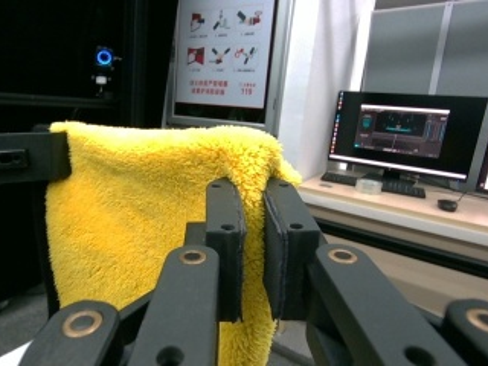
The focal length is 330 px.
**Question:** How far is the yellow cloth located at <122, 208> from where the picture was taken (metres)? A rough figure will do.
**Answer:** About 0.15m

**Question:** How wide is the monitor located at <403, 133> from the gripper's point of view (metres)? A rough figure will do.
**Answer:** About 0.36m

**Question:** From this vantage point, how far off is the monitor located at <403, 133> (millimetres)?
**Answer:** About 1536mm

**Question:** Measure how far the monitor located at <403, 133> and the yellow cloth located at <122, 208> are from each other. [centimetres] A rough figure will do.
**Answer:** About 167cm

